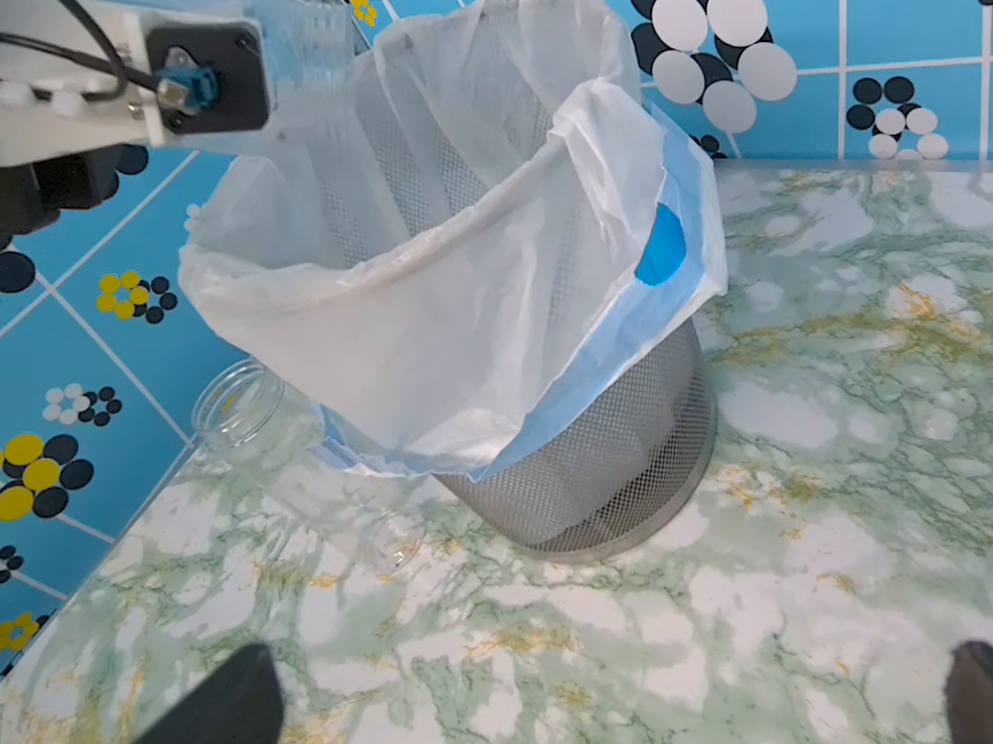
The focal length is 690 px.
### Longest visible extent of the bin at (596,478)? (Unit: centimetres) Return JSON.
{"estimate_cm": 33.4}

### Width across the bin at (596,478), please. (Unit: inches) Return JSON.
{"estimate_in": 7.9}

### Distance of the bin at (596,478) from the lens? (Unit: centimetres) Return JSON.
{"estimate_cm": 39.7}

